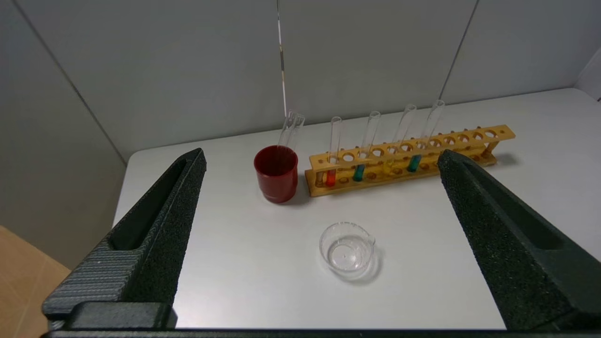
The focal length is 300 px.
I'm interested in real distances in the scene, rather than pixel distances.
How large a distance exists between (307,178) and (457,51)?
0.449 meters

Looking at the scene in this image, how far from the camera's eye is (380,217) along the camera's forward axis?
1.858ft

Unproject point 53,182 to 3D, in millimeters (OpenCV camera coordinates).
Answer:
(-619, 41, 760)

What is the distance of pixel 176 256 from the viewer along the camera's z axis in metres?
0.093

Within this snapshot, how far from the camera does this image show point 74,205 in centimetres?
83.9

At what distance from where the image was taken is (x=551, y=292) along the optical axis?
0.218 feet

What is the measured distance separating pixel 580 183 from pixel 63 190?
1.198m

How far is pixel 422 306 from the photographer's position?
464mm

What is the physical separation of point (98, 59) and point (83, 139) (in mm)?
216

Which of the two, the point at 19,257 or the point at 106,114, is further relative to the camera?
the point at 19,257

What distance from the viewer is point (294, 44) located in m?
0.604

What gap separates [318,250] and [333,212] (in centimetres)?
8.3

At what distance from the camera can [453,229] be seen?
0.544 meters

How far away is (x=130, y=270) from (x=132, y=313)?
0.012 meters

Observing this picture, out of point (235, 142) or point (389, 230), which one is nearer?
point (389, 230)

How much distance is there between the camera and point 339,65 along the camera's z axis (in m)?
0.658

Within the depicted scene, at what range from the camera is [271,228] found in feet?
1.839

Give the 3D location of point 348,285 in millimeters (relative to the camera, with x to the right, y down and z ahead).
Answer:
(82, 192, 489)

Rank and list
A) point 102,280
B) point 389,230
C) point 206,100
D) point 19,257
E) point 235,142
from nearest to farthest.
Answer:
1. point 102,280
2. point 389,230
3. point 206,100
4. point 235,142
5. point 19,257

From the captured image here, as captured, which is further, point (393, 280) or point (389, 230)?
point (389, 230)

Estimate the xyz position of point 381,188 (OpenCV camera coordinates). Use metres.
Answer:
(0.170, 0.043, 0.609)

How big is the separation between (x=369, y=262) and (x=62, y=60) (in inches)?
25.63

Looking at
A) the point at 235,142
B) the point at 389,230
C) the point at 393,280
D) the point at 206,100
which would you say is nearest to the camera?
the point at 393,280
